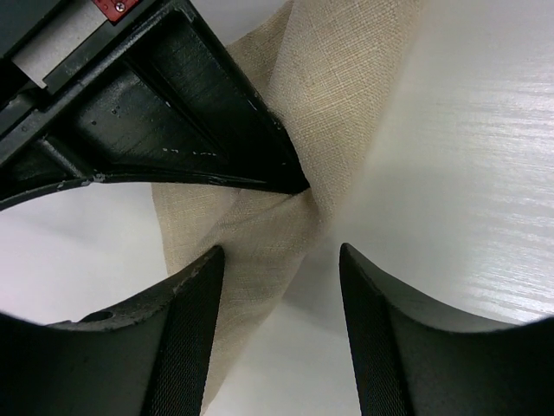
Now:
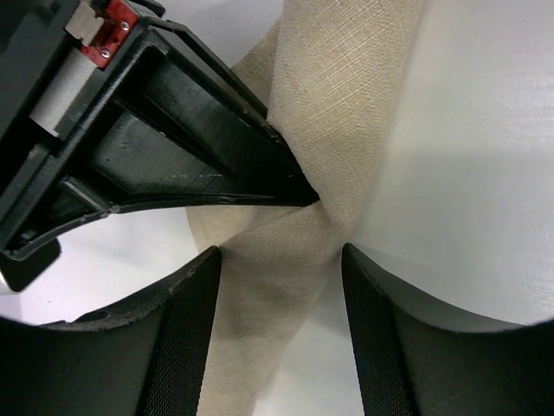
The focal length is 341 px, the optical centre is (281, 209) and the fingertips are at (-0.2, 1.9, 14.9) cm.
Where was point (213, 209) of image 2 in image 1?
[183, 187]
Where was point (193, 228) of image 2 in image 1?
[158, 205]
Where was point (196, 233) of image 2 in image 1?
[161, 211]
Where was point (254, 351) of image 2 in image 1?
[228, 337]
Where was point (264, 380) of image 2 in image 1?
[233, 363]
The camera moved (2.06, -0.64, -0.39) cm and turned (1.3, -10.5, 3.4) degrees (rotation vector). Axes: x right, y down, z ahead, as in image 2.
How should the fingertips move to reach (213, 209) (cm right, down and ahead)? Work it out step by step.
Match in image 1: (183, 187)
Lens distortion: small
With the camera's turn undone = (183, 187) rotated by (-1.3, 10.5, -3.4) degrees = (247, 199)
Shift in x = 247 - 213 = 34 px
Pixels from centre = 247 - 281 = -34 px
Depth = (focal length * move right - pixels from centre * move ahead) / shift = (341 * 2.06 - (-34) * (-0.39)) / 34 = (702.46 - 13.26) / 34 = 689.2 / 34 = 20.3 cm
Right of the camera = (x - centre x) * depth / focal length = (213 - 281) * 20.3 / 341 = -4.0 cm
Down from the camera = (y - centre y) * depth / focal length = (209 - 209) * 20.3 / 341 = 0.0 cm
Offset = (right, down, depth) - fingertips = (-4.0, 0.0, 20.3) - (-0.2, 1.9, 14.9) = (-3.8, -1.9, 5.4) cm
Between the fingers? no
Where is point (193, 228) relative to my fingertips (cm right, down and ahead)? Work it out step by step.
Match in image 1: (158, 205)
Lens distortion: small
With the camera's turn undone = (158, 205) rotated by (-1.3, 10.5, -3.4) degrees = (225, 218)
Shift in x = 225 - 193 = 32 px
Pixels from centre = 225 - 281 = -56 px
Depth = (focal length * move right - pixels from centre * move ahead) / shift = (341 * 2.06 - (-56) * (-0.39)) / 32 = (702.46 - 21.84) / 32 = 680.62 / 32 = 21.3 cm
Right of the camera = (x - centre x) * depth / focal length = (193 - 281) * 21.3 / 341 = -5.5 cm
Down from the camera = (y - centre y) * depth / focal length = (228 - 209) * 21.3 / 341 = 1.2 cm
Offset = (right, down, depth) - fingertips = (-5.5, 1.2, 21.3) - (-0.2, 1.9, 14.9) = (-5.3, -0.7, 6.4) cm
Between the fingers? no
